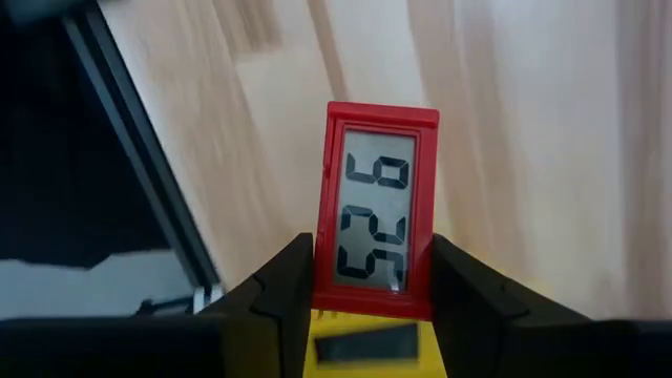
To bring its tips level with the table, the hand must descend 0.081 metres.
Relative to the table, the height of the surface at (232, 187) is 0.000 metres.
